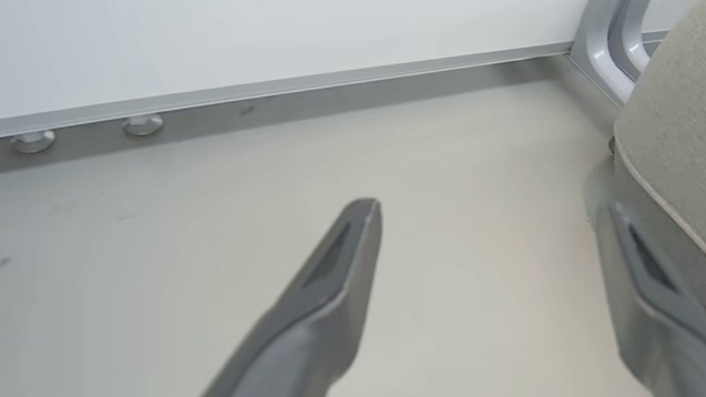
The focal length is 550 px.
**Question:** From the camera, how far is the surface at <651, 214>? Report lengths in mm. No need to be exact.
**Answer:** 483 mm

**Question:** dist the surface at <140, 93> to the surface at <180, 163>? Report lengths in mm. No need to be exact.
**Answer:** 90 mm

**Question:** How far into the scene is the surface at <180, 163>, counting from the camera? Report lengths in mm. No need to be exact.
**Answer:** 624 mm

**Question:** How much is the distance from the surface at <651, 214> to the surface at <435, 145>? Report lengths in mm. No need to be exact.
**Answer:** 276 mm

